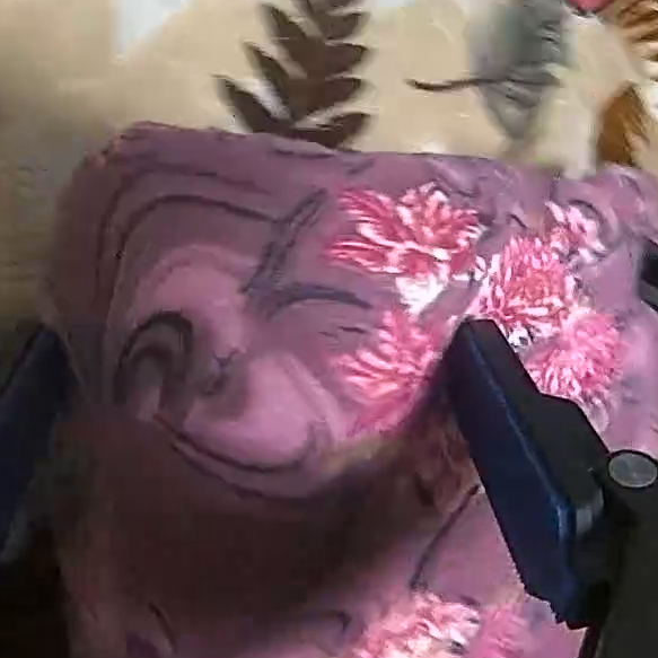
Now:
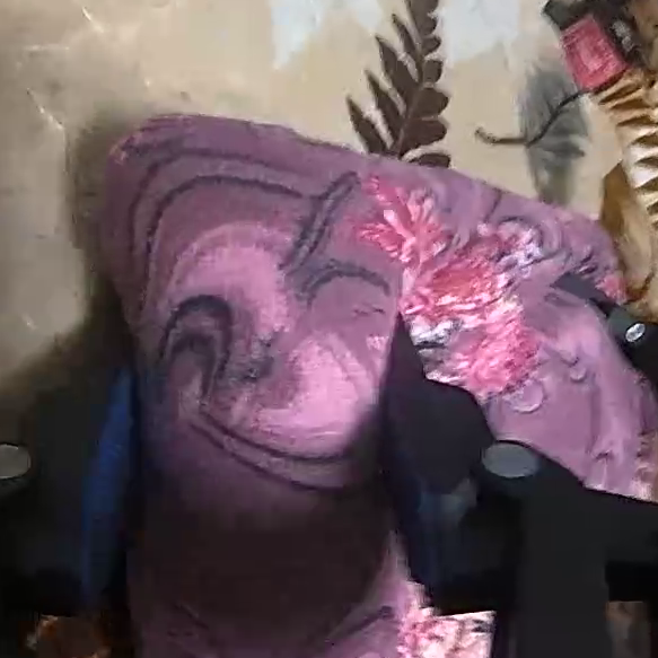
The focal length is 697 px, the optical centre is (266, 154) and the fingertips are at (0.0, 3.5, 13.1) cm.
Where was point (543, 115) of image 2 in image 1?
[516, 48]
